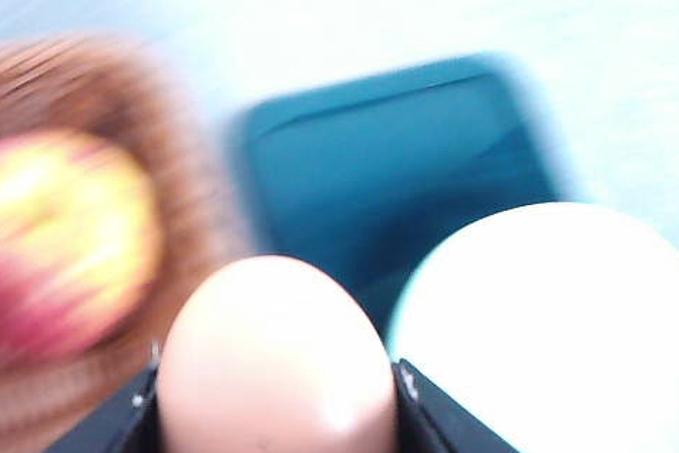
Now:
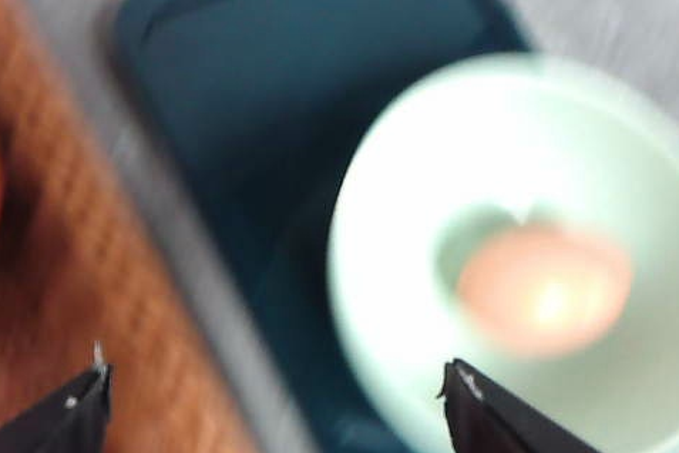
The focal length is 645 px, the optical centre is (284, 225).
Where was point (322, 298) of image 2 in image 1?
hidden
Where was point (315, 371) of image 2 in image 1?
hidden
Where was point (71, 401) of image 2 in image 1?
on the gripper
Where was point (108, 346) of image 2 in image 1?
hidden
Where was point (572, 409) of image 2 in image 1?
out of view
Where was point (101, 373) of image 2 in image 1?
on the gripper
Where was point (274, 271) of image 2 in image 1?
hidden
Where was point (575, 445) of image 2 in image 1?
on the gripper
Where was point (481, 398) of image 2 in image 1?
on the gripper
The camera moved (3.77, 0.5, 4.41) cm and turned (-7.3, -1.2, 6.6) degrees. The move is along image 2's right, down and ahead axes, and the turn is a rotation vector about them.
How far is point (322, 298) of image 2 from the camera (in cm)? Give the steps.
Same point in image 1: hidden, so can't triangulate
Estimated depth ≈ 24.9 cm
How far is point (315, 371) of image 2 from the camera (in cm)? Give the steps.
Same point in image 1: hidden, so can't triangulate
Estimated depth ≈ 24.2 cm
